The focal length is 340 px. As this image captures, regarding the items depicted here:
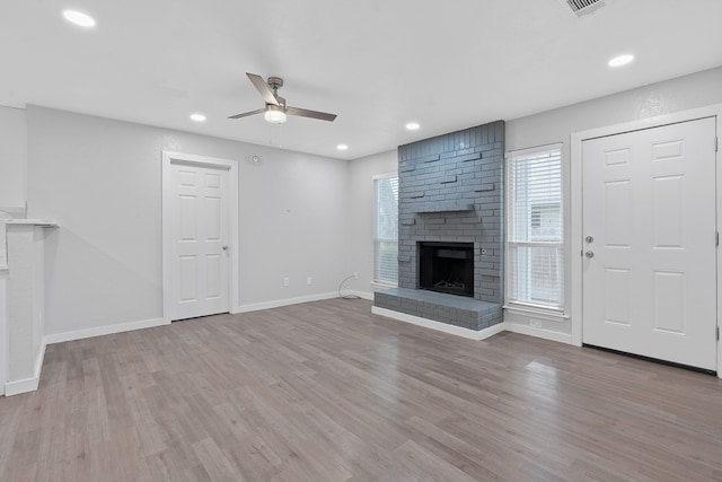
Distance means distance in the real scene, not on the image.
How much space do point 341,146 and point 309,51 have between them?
2.81 m

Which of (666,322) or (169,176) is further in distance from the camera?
(169,176)

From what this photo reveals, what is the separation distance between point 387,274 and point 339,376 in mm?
3087

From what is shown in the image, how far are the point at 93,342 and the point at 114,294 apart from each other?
585 millimetres

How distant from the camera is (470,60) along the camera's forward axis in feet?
8.72

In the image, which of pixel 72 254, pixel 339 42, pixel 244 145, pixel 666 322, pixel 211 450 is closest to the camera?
pixel 211 450

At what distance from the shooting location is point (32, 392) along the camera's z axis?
2.53 metres

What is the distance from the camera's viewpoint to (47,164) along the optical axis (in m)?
3.64

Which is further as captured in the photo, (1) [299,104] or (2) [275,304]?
(2) [275,304]

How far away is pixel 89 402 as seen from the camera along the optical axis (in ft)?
7.82

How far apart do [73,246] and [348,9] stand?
3.88 meters

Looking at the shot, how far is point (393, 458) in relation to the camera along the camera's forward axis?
5.82 feet

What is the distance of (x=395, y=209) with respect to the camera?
5.62 m

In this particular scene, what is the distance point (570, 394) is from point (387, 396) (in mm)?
1353

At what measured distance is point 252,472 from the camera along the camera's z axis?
1679mm

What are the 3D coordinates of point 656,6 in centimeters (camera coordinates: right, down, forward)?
(177, -141, 202)

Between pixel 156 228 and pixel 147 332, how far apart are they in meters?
1.29

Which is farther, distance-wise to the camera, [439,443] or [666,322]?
[666,322]

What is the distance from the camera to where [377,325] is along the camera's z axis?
14.2 ft

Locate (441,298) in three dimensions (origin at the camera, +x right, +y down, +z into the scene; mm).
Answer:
(1074, 766, 4477)

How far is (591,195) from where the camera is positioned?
3.44m

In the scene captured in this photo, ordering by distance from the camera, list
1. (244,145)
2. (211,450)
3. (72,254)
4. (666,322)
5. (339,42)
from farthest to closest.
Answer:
(244,145) → (72,254) → (666,322) → (339,42) → (211,450)

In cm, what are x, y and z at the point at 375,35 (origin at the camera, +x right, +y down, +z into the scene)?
(10, -142, 233)
